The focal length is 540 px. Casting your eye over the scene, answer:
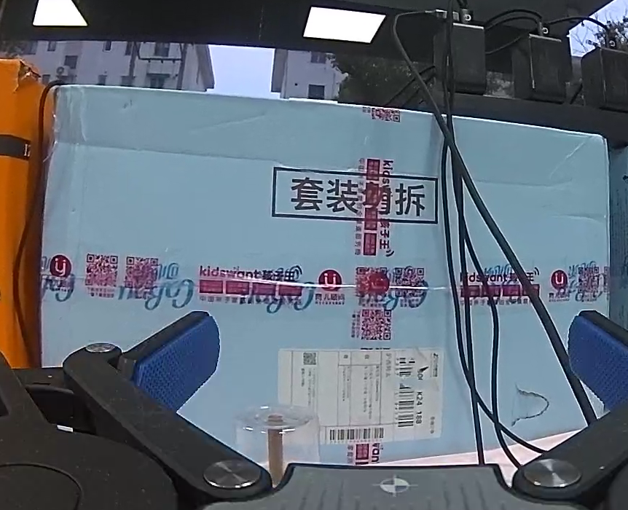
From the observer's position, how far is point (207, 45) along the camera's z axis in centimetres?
292.7

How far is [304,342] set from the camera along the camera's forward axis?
16.36 inches

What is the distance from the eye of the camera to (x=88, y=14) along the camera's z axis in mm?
2641

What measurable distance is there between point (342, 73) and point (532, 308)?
3.15 m

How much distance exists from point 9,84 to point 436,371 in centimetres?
40.0

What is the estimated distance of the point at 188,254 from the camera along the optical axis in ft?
1.31

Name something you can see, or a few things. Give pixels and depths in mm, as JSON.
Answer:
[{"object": "brown stick", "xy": [276, 434], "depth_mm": 268}, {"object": "pale blue carton", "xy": [327, 223], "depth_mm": 420}]

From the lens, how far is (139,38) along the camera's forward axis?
278.2 centimetres

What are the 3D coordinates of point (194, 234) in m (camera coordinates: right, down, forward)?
(-0.089, -0.014, 0.401)

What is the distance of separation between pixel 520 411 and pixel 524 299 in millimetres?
101

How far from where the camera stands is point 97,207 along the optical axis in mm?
386

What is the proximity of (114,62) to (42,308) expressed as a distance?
9.130ft

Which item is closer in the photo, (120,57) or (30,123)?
(30,123)

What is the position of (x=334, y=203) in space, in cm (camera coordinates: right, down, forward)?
(1.6, -4.0, 42.2)

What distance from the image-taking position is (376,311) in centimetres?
42.5

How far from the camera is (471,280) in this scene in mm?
438

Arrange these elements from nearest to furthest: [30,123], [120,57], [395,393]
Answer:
1. [30,123]
2. [395,393]
3. [120,57]

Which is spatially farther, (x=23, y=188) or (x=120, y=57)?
(x=120, y=57)
